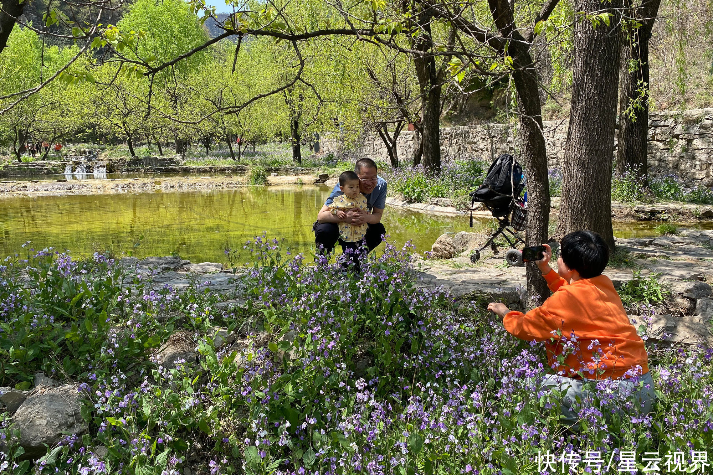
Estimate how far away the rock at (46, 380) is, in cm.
267.6
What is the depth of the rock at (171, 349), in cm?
302.9
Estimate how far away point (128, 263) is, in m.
5.12
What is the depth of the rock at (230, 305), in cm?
354.1
